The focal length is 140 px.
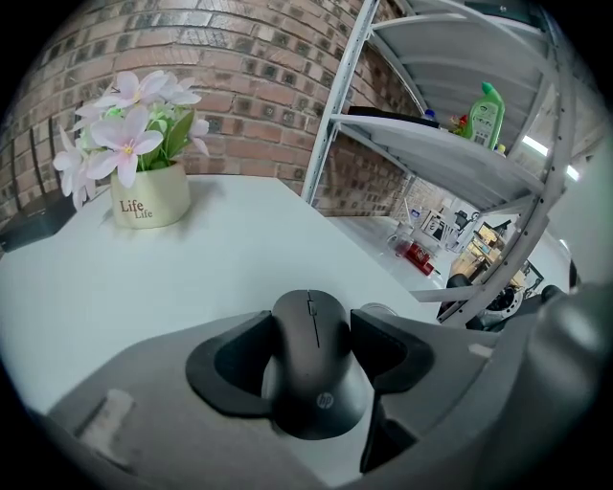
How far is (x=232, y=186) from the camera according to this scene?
32.9cm

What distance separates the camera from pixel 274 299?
12.8 centimetres

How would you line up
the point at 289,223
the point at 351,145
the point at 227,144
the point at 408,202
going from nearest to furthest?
the point at 289,223
the point at 227,144
the point at 351,145
the point at 408,202

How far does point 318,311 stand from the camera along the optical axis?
0.096 metres

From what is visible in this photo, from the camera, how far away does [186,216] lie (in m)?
0.184

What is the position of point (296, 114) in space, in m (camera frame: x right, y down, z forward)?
(-0.041, -0.419, 0.384)

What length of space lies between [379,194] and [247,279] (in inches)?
40.40

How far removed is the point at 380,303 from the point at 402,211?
4.446 ft

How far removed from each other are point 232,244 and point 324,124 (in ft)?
1.574

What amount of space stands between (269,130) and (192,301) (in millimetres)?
491

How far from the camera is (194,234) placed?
6.36 inches

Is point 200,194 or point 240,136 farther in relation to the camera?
point 240,136

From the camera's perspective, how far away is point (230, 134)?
1.086ft

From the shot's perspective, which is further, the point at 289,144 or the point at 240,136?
the point at 289,144

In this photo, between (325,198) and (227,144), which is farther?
(325,198)

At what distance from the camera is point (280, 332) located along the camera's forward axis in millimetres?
85

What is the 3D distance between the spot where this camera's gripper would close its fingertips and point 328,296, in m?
0.013

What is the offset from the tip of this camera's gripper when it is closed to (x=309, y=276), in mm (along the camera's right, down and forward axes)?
(-7, -13, 54)

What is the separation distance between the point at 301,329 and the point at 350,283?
0.103m

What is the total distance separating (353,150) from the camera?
1.942 feet

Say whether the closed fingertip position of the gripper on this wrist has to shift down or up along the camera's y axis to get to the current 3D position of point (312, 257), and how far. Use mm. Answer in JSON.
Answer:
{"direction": "up", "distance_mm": 31}

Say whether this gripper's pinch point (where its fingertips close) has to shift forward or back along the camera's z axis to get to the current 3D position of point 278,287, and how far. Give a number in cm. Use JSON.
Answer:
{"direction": "forward", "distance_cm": 3.0}

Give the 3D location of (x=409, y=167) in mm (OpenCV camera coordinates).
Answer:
(684, -499, 804)

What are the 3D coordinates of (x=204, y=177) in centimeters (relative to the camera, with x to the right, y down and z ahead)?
(-29.4, -18.0, 33.6)

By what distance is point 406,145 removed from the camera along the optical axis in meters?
0.405

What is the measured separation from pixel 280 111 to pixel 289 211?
1.173 feet

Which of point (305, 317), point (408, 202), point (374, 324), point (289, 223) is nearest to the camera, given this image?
point (374, 324)
